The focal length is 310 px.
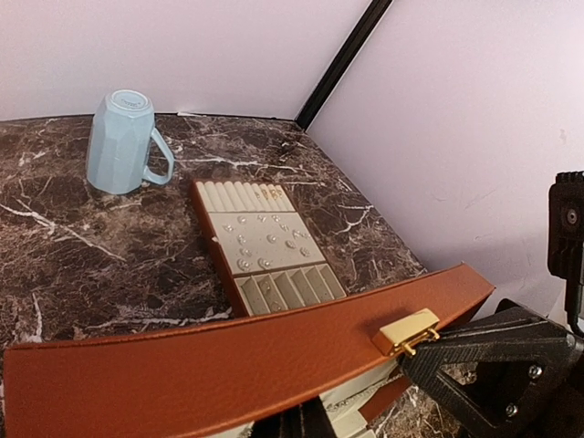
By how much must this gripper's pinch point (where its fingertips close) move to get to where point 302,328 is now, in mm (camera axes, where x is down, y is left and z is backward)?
(-19, -3, -4)

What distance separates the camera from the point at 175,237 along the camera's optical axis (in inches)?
14.07

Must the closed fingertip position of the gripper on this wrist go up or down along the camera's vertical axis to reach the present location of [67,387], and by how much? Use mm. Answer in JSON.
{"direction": "up", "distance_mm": 16}

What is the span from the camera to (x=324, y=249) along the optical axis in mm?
477

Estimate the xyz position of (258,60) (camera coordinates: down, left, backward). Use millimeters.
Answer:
(-329, 53, -589)

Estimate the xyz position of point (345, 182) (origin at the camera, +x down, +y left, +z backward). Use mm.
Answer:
(-84, -134, -676)

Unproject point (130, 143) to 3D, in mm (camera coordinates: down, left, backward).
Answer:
(-85, 170, -313)

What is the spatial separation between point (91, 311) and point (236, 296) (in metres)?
0.150

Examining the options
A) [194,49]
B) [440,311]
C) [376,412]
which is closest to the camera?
[440,311]

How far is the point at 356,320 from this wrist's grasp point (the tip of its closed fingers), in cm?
3.2

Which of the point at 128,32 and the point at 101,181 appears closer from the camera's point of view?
the point at 101,181

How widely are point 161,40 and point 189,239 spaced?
33.6cm

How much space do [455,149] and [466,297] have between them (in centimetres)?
54.8

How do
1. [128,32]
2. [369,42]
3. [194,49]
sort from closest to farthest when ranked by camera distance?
[128,32]
[194,49]
[369,42]

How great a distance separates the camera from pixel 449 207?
0.612m

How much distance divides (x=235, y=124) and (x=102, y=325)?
47.6cm

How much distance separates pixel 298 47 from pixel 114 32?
39.8 cm

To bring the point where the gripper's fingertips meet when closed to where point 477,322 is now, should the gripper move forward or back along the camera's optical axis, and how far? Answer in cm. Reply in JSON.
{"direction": "forward", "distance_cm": 3.2}

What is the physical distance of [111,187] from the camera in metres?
0.341

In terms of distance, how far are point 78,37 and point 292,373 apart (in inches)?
19.75

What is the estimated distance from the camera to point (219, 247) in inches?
13.74

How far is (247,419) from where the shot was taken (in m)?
0.064

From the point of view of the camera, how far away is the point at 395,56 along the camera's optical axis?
24.90 inches

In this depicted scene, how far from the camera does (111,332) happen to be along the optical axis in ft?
0.804

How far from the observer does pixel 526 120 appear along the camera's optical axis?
18.18 inches

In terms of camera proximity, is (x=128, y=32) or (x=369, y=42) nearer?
(x=128, y=32)

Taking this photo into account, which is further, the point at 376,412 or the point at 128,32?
the point at 128,32
